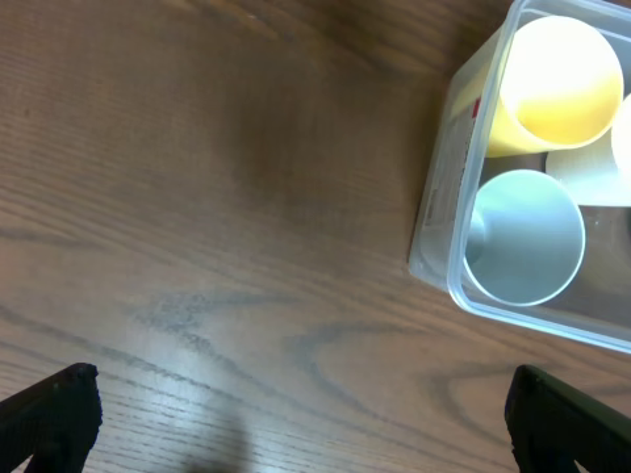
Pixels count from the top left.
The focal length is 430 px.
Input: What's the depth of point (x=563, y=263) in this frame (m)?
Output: 0.251 meters
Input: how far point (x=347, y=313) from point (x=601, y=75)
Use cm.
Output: 21.8 centimeters
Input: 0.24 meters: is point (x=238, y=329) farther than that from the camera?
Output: yes
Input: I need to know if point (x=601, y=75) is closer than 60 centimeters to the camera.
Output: yes
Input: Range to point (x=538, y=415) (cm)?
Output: 8.2 centimeters
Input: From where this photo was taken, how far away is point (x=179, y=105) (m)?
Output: 0.300 meters
